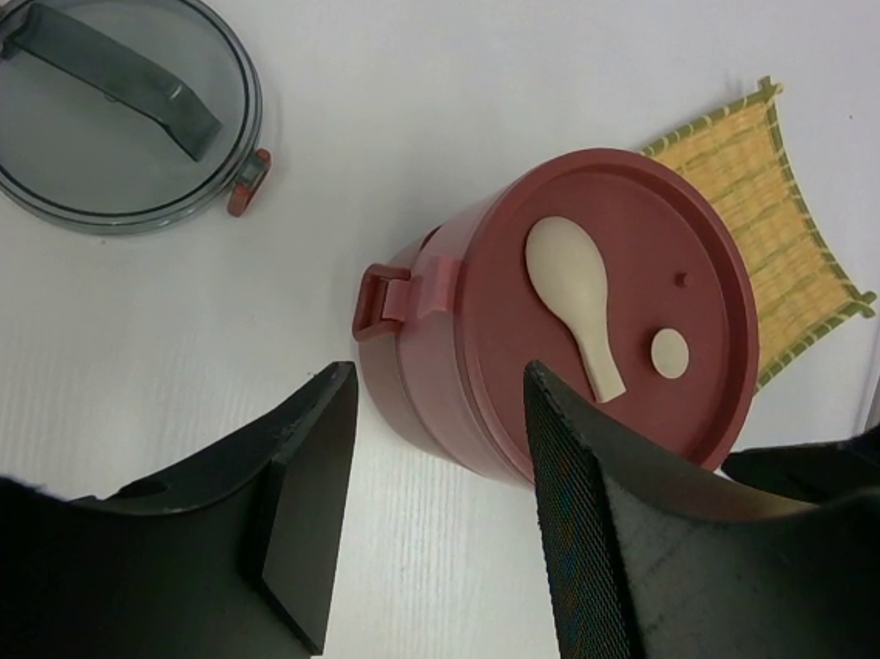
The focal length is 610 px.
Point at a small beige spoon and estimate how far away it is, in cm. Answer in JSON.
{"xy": [567, 270], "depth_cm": 23.1}
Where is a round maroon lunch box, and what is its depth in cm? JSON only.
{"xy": [450, 321], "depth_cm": 22.0}
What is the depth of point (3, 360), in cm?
29.8
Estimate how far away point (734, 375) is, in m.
0.26
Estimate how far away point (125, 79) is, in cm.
27.6
